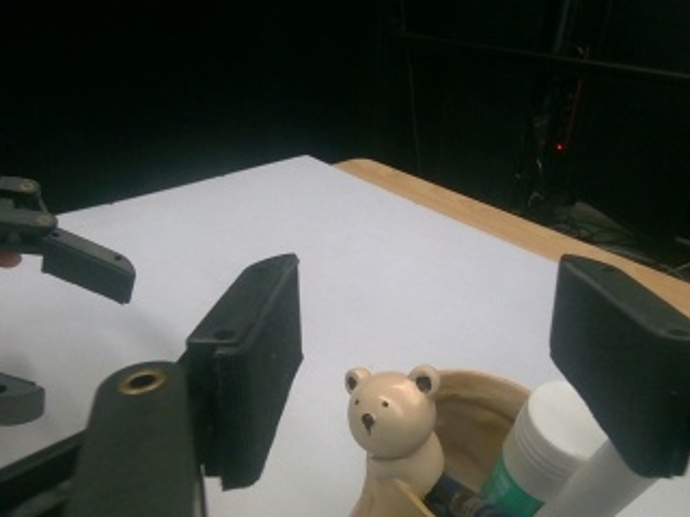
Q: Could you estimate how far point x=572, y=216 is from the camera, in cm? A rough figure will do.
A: The depth is 201 cm.
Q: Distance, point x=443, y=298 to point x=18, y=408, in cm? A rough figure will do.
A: Approximately 27 cm.
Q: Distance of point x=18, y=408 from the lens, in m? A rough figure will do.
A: Estimated at 0.17 m.
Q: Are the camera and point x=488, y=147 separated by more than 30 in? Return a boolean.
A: true
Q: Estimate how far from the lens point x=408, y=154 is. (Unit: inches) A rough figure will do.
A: Roughly 60 in from the viewpoint.
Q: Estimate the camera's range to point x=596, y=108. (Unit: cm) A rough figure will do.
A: Estimated at 176 cm.
